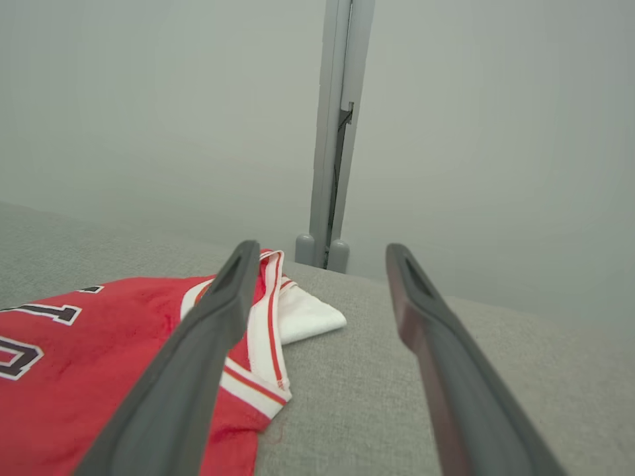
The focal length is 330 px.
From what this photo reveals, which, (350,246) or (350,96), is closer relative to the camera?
(350,96)

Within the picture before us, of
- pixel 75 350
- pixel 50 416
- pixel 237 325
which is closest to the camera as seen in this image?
pixel 237 325

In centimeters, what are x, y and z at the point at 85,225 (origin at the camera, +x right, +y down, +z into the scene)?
(-29.3, -1.7, 41.0)

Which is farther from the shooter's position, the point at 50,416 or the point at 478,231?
the point at 478,231

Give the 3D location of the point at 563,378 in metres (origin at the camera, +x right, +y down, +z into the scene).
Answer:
(0.200, 0.114, 0.251)

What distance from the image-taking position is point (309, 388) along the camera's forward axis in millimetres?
224

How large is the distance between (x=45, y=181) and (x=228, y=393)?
85.4cm

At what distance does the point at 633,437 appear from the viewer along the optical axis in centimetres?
20.8

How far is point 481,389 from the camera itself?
0.204 feet

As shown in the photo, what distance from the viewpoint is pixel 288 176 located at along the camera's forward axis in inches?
23.39

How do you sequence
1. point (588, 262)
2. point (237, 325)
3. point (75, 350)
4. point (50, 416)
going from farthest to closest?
point (588, 262), point (75, 350), point (50, 416), point (237, 325)

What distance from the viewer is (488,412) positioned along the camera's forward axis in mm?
59

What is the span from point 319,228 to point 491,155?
320mm

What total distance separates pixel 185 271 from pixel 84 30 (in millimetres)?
536

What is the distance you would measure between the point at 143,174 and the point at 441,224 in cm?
59.9

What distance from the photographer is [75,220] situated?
0.426 m

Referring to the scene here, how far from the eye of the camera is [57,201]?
2.571 ft

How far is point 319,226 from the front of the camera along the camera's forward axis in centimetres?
63.3

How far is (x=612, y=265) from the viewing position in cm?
51.1

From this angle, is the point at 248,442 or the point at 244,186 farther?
the point at 244,186

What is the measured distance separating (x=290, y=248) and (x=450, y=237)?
313mm

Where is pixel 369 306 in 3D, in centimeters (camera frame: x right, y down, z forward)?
(5.0, 6.5, 31.0)

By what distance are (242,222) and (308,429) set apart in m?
0.517
